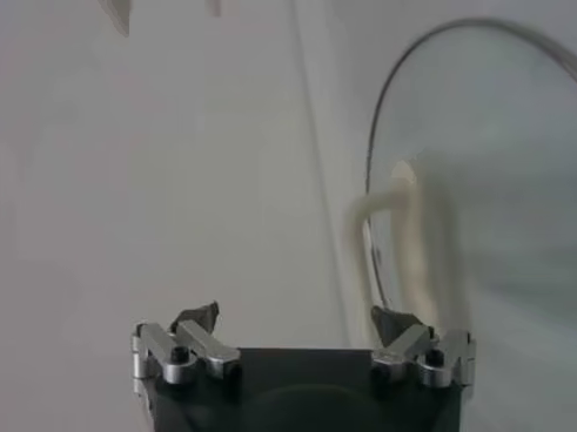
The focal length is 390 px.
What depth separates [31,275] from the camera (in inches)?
20.97

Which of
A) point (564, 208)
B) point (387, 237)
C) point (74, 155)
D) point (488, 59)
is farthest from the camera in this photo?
point (74, 155)

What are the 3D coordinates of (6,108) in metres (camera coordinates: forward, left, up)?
(0.518, 0.387, 0.147)

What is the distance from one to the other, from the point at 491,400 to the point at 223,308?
0.396m

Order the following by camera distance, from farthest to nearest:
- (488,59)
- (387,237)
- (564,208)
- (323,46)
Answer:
(323,46) → (387,237) → (488,59) → (564,208)

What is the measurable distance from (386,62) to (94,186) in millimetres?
429

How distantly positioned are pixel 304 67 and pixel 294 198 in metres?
0.183

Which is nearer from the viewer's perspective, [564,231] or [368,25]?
[564,231]

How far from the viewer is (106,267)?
54.3 cm

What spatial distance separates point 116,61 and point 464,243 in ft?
1.679

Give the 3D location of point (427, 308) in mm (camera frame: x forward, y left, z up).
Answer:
(239, -85, -57)

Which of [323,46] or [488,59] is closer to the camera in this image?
[488,59]

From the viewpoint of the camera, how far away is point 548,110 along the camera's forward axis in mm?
160

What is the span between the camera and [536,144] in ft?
0.554

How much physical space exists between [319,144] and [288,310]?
245mm

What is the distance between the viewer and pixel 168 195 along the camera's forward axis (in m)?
0.547

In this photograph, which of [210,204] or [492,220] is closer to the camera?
[492,220]

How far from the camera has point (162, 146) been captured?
1.782 ft

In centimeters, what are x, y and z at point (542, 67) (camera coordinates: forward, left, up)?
(15.9, -10.4, 6.1)

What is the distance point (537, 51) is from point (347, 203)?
0.305 meters

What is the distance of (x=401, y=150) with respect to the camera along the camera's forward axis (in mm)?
292

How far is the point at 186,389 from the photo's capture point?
0.136 metres

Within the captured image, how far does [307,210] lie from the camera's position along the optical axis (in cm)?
57.0
